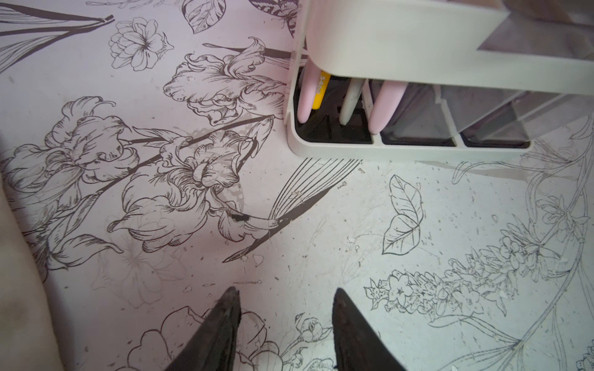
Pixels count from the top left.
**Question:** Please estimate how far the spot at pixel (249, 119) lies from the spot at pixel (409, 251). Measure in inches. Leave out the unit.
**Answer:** 6.5

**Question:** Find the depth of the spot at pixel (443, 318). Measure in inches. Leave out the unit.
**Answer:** 5.8

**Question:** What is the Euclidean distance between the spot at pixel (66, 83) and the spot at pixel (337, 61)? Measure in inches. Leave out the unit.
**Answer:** 8.8

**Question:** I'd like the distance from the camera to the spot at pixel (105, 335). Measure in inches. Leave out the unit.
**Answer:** 4.8

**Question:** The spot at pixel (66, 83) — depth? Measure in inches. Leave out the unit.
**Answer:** 6.8

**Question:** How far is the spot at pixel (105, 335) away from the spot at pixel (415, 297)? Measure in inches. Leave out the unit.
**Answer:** 7.9

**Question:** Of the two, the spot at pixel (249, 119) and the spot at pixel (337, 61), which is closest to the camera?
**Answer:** spot at pixel (337, 61)

